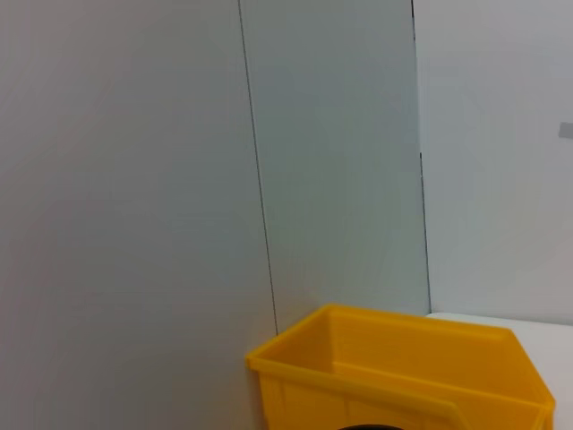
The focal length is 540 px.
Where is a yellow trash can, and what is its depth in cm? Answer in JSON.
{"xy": [394, 362], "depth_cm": 53.1}
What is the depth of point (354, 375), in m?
0.55
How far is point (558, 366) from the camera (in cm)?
63.6
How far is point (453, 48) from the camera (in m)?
0.74
